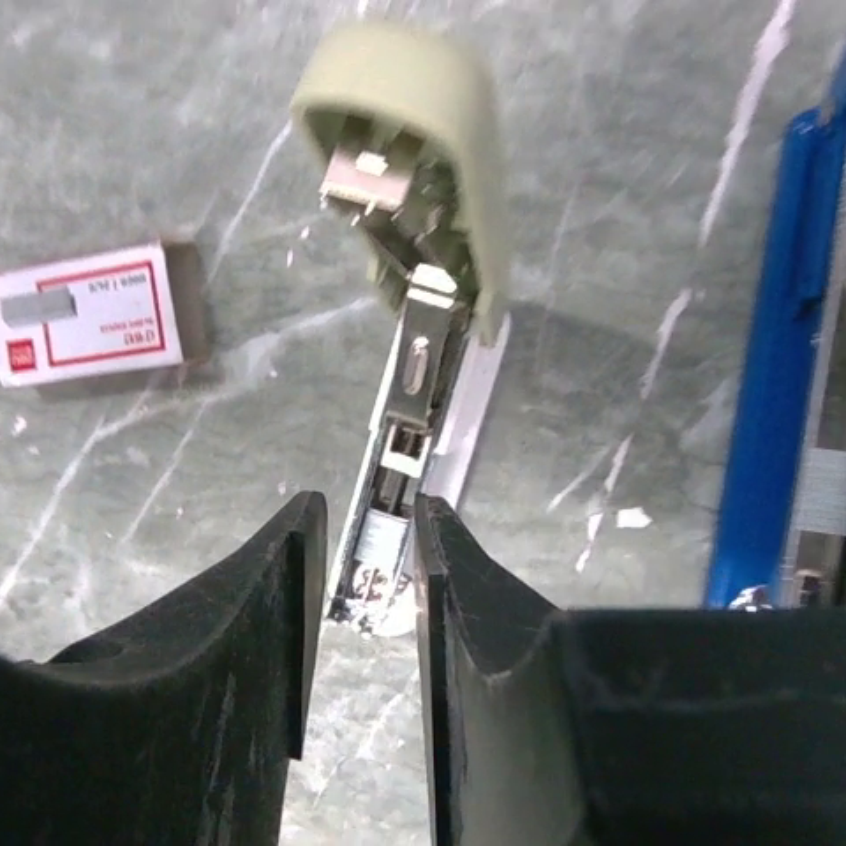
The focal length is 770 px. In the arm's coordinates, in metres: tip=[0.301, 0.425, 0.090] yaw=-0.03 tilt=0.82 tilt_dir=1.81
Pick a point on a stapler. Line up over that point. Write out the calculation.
Stapler: at (392, 104)
Going straight down, the gripper lands at: (455, 461)
Gap right in the picture ≈ 0.017 m, ignoring height (the point only appears left of the landing spot because of the viewpoint)
Gap up in the picture ≈ 0.066 m
Picture right, in the arm's axes = (cos(yaw), sin(yaw)) = (cos(-0.03), sin(-0.03)) = (1.000, -0.030)
Picture up, in the arm's axes = (-sin(yaw), cos(yaw)) = (0.030, 1.000)
Move = gap right × picture right + gap up × picture up = 0.017 × (1.000, -0.030) + 0.066 × (0.030, 1.000) = (0.019, 0.065) m
New position = tip + move = (0.301, 0.425) + (0.019, 0.065) = (0.320, 0.490) m
Distance to move = √(0.019² + 0.065²) = 0.068 m
Lined up to begin with (within 0.02 m)? 0.068 ≥ 0.02, so no
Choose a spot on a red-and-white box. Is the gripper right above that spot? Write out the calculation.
Red-and-white box: at (96, 316)
Going straight down, the gripper lands at: (455, 461)
Gap right in the picture ≈ -0.108 m
Gap up in the picture ≈ 0.044 m
Picture right, in the arm's axes = (cos(yaw), sin(yaw)) = (cos(-0.03), sin(-0.03)) = (1.000, -0.030)
Picture up, in the arm's axes = (-sin(yaw), cos(yaw)) = (0.030, 1.000)
Move = gap right × picture right + gap up × picture up = -0.108 × (1.000, -0.030) + 0.044 × (0.030, 1.000) = (-0.107, 0.047) m
New position = tip + move = (0.301, 0.425) + (-0.107, 0.047) = (0.194, 0.472) m
Distance to move = √((-0.107)² + 0.047²) = 0.117 m
Lined up (within 0.02 m)? 0.117 ≥ 0.02, so no
